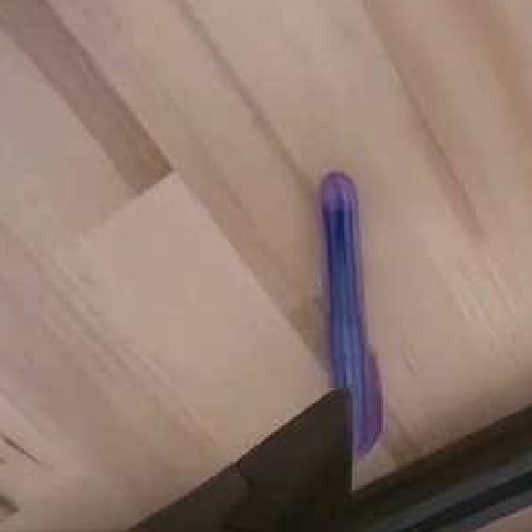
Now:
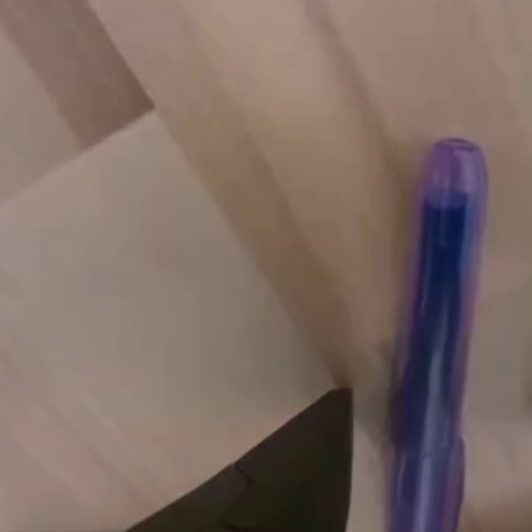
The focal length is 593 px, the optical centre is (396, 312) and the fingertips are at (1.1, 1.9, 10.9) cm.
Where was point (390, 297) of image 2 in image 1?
[317, 269]
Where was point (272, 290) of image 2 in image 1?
[251, 273]
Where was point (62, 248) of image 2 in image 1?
[127, 256]
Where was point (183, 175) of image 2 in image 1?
[192, 206]
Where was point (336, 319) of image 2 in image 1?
[288, 285]
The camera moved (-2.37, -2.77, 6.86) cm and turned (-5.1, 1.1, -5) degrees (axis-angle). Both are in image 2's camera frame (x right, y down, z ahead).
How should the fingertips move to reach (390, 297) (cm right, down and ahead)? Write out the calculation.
Same point in image 1: (317, 269)
Lens distortion: small
Corrected for the turn = (317, 269) rotated by (5.1, -1.1, 5) degrees = (311, 208)
Shift in y = 208 - 297 = -89 px
Pixels from centre = 208 - 312 = -104 px
Depth = (focal length · move down - pixels from centre · move ahead) / shift = (593 · (-2.77) - (-104) · 6.86) / (-89) = (-1642.61 - (-713.44)) / (-89) = -929.17 / (-89) = 10.4 cm
Right of the camera = (x - centre x) · depth / focal length = (390 - 396) · 10.4 / 593 = -0.1 cm
Down from the camera = (y - centre y) · depth / focal length = (297 - 312) · 10.4 / 593 = -0.3 cm
Offset = (right, down, depth) - fingertips = (-0.1, -0.3, 10.4) - (1.1, 1.9, 10.9) = (-1.2, -2.2, -0.5) cm
Between the fingers? no
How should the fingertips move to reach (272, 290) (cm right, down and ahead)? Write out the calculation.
Same point in image 1: (251, 273)
Lens distortion: small
Corrected for the turn = (251, 273) rotated by (5.1, -1.1, 5) degrees = (244, 206)
Shift in y = 206 - 290 = -84 px
Pixels from centre = 206 - 312 = -106 px
Depth = (focal length · move down - pixels from centre · move ahead) / shift = (593 · (-2.77) - (-106) · 6.86) / (-84) = (-1642.61 - (-727.16)) / (-84) = -915.45 / (-84) = 10.9 cm
Right of the camera = (x - centre x) · depth / focal length = (272 - 396) · 10.9 / 593 = -2.3 cm
Down from the camera = (y - centre y) · depth / focal length = (290 - 312) · 10.9 / 593 = -0.4 cm
Offset = (right, down, depth) - fingertips = (-2.3, -0.4, 10.9) - (1.1, 1.9, 10.9) = (-3.4, -2.3, 0.0) cm
Between the fingers? no
